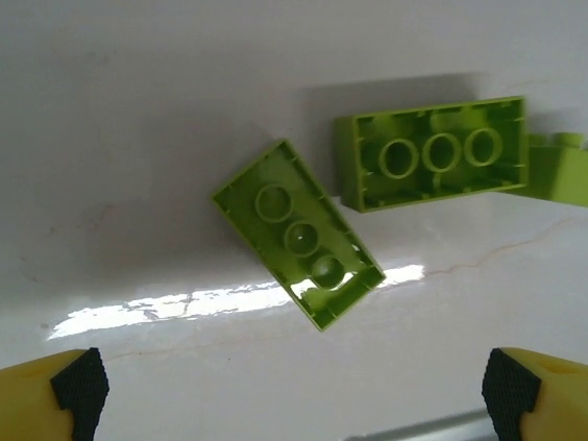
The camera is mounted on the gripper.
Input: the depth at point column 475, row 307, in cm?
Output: ~18.1 centimetres
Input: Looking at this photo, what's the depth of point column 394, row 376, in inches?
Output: ~7.0 inches
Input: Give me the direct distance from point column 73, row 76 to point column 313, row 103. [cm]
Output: ~7.9 centimetres
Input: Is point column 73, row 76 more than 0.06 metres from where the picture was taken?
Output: Yes
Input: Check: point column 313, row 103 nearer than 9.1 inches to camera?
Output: Yes
